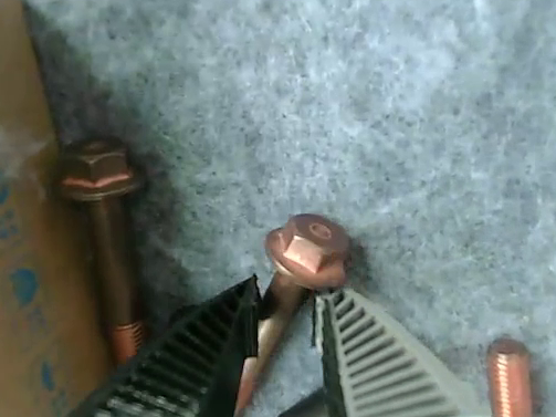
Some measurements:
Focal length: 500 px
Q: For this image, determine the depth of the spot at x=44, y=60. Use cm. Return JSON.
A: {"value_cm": 12.1}
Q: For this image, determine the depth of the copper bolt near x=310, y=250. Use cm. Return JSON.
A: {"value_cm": 10.8}
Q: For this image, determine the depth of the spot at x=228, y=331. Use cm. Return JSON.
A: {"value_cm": 10.8}
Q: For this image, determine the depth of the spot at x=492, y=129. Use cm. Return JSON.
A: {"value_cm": 10.7}
